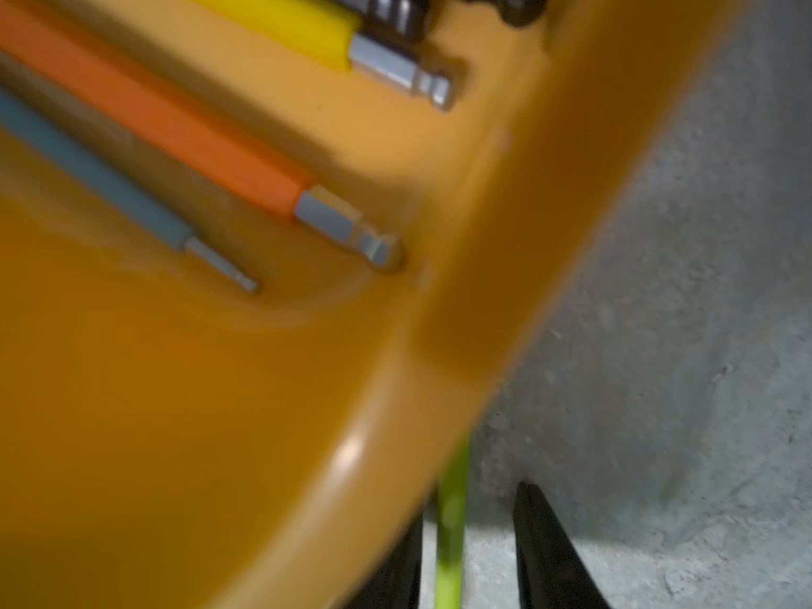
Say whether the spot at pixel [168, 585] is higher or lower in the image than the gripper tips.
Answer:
lower
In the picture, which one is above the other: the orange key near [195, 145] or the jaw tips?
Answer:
the orange key near [195, 145]
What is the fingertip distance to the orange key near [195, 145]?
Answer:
9.8 cm
